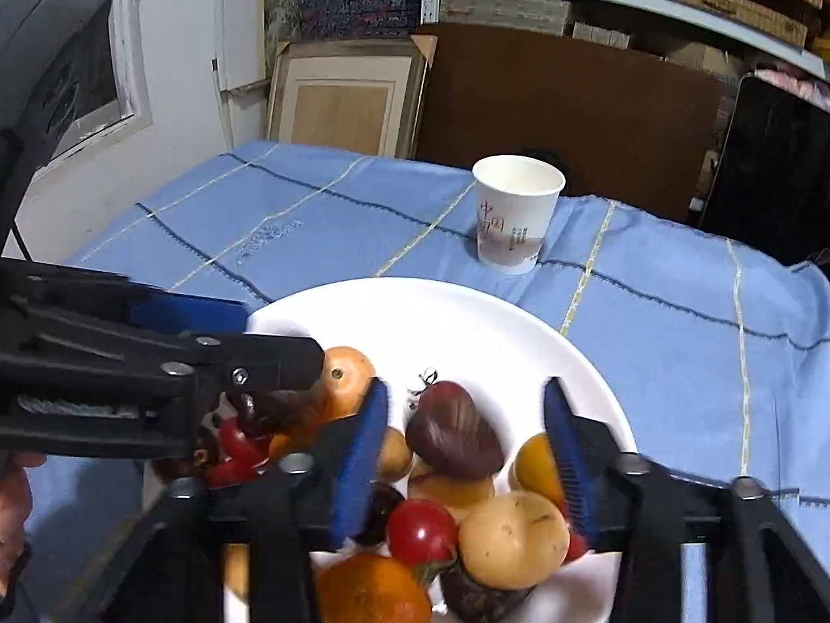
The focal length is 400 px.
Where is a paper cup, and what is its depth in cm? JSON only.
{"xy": [517, 189], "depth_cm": 31.1}
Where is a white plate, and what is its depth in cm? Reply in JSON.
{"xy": [481, 343], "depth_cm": 25.1}
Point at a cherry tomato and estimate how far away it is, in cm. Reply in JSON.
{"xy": [419, 531], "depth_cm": 13.0}
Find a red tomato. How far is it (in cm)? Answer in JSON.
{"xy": [238, 446], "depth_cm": 16.5}
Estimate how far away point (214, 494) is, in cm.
6.7
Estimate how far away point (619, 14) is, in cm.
88.2
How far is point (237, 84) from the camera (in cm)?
116.5
